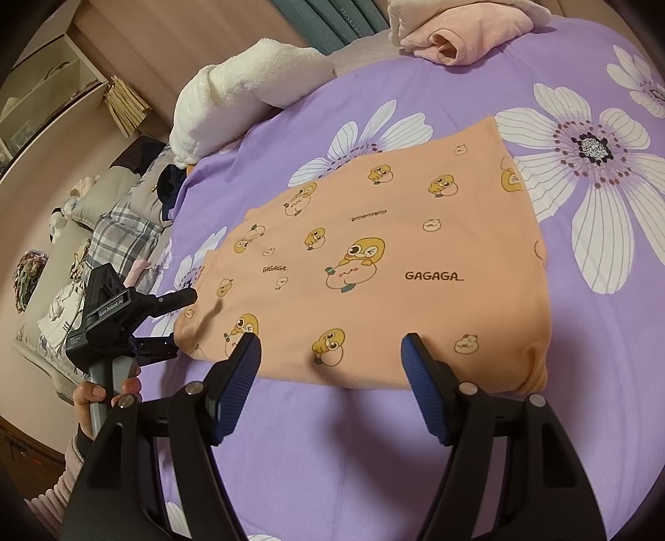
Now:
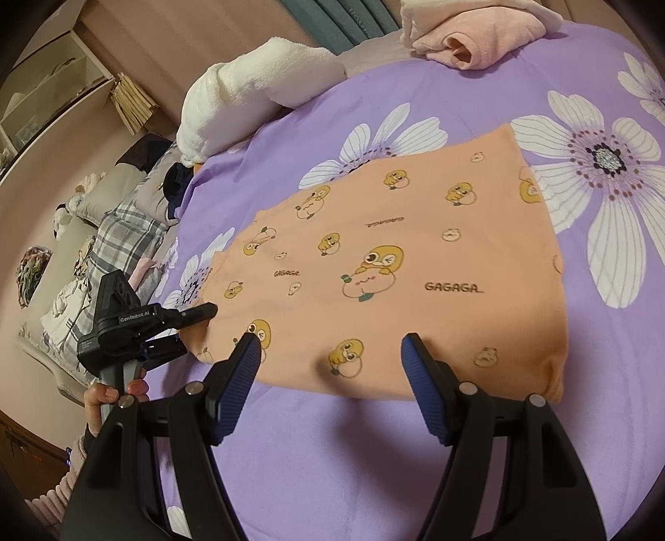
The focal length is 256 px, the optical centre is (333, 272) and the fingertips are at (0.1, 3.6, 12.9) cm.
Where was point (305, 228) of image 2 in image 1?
[292, 224]
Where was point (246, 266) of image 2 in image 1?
[236, 264]
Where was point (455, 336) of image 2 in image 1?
[436, 324]
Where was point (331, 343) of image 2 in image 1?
[315, 334]
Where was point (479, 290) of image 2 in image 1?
[459, 278]
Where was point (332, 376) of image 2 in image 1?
[316, 366]
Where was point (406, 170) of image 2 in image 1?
[390, 165]
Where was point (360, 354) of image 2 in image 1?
[342, 343]
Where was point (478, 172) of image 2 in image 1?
[460, 164]
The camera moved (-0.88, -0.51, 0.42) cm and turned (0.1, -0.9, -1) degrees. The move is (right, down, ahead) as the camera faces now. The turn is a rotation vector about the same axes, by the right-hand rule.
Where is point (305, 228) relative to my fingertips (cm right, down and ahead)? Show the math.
Match in image 1: (292, 224)
Lens distortion: small
Without the rotation = (292, 224) rotated by (-0.1, 0.9, 1) degrees = (297, 224)
Shift in x = 297 - 305 = -8 px, too small to triangulate
Estimated depth ~ 26.3 cm
Right of the camera = (x - centre x) * depth / focal length = (305 - 333) * 26.3 / 256 = -2.9 cm
Down from the camera = (y - centre y) * depth / focal length = (228 - 272) * 26.3 / 256 = -4.5 cm
Offset = (right, down, depth) - fingertips = (-2.9, -4.5, 26.3) - (0.1, 3.6, 12.9) = (-3.0, -8.1, 13.4) cm
Between the fingers? no
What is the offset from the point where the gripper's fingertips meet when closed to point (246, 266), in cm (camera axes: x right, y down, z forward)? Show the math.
Match in image 1: (236, 264)
Lens distortion: small
Without the rotation = (236, 264) rotated by (-0.1, 0.9, 1) degrees = (241, 263)
Shift in x = 241 - 246 = -5 px, too small to triangulate
Estimated depth ~ 28.7 cm
Right of the camera ~ -10.2 cm
Down from the camera ~ -0.6 cm
Offset = (right, down, depth) - fingertips = (-10.2, -0.6, 28.7) - (0.1, 3.6, 12.9) = (-10.3, -4.2, 15.8) cm
Between the fingers? no
